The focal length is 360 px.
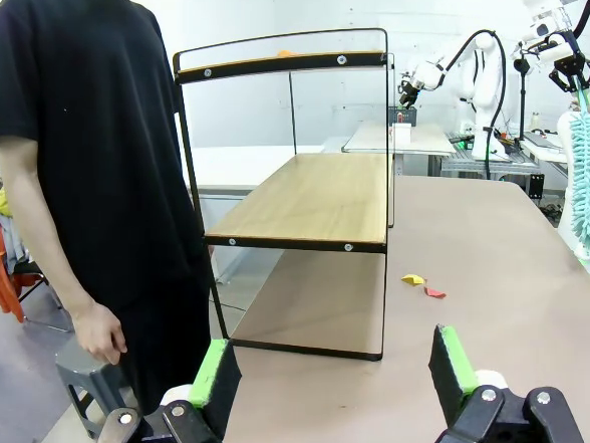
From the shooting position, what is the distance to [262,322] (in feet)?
1.626

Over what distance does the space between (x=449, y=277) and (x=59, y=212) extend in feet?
2.071

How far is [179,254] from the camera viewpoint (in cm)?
65.1

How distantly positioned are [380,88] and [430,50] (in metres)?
0.628

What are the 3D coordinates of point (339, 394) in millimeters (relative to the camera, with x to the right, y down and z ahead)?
(48, 189, 364)

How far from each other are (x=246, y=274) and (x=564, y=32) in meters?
1.913

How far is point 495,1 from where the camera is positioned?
264.5 centimetres

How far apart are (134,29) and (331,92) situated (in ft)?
10.018

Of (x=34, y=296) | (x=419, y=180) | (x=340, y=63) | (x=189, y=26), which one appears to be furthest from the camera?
(x=34, y=296)

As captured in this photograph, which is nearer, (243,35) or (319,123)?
(243,35)

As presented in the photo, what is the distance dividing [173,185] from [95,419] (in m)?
1.173

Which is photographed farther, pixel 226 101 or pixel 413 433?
pixel 226 101

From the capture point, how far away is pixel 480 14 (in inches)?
108.08

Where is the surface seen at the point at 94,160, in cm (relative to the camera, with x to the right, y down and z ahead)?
(-30.9, -9.8, 49.6)

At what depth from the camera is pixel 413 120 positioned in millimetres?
2373

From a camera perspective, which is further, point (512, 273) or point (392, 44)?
point (392, 44)

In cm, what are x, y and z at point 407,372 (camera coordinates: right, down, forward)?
(13.1, 17.5, 38.3)

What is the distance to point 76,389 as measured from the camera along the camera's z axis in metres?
1.214

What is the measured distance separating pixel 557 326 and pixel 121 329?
70.7 cm

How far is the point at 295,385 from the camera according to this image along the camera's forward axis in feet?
1.255

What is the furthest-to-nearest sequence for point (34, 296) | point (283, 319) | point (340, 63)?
point (34, 296)
point (283, 319)
point (340, 63)

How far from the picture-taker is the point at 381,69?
0.283 meters

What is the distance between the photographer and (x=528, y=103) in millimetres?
2900
